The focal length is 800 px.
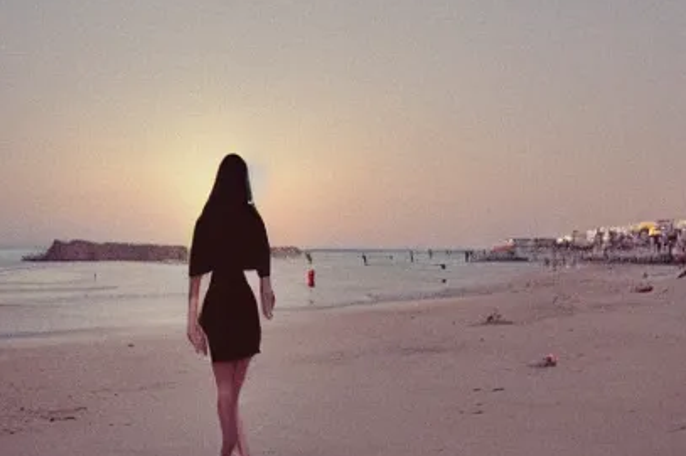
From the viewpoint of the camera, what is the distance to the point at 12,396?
8.90 meters

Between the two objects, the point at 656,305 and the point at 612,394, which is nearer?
the point at 612,394

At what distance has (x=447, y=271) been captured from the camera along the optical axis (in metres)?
65.8

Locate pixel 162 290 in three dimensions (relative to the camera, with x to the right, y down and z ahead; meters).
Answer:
(-8.09, 2.85, 37.01)

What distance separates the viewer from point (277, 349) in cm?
1269

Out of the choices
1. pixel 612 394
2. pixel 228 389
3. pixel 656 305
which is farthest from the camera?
pixel 656 305

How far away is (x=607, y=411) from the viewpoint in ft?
21.7

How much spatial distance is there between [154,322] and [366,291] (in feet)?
52.6

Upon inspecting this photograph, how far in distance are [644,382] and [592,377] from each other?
0.63 m

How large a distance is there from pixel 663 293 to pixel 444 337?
10.4 metres

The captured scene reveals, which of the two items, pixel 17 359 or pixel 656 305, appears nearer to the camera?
pixel 17 359

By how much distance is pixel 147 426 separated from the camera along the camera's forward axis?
6.97 meters

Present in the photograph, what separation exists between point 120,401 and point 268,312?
11.5ft

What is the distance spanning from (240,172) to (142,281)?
43.1 meters

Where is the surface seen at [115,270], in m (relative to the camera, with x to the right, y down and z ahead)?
(-20.82, 3.94, 75.84)

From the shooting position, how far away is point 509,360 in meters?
9.96

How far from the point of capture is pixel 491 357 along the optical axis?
34.1ft

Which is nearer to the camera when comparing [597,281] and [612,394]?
[612,394]

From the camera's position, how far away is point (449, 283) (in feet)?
139

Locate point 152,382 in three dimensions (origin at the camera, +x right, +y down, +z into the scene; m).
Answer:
(-2.21, 1.82, 9.56)

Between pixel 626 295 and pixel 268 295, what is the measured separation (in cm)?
1854

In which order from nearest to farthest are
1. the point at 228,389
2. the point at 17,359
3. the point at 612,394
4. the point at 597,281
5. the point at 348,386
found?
the point at 228,389, the point at 612,394, the point at 348,386, the point at 17,359, the point at 597,281

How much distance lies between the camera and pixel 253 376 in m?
9.73
